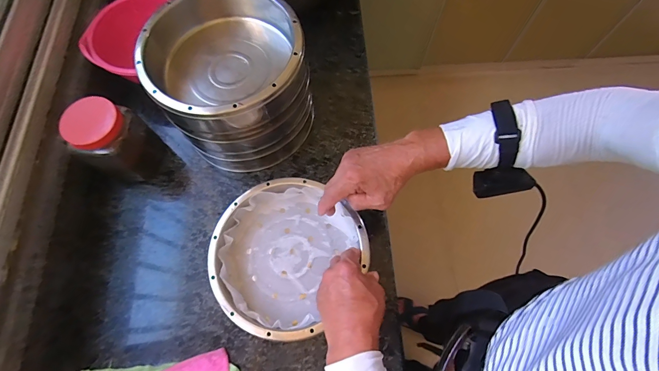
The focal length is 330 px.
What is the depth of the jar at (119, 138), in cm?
54.0
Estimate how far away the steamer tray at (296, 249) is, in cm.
50.9
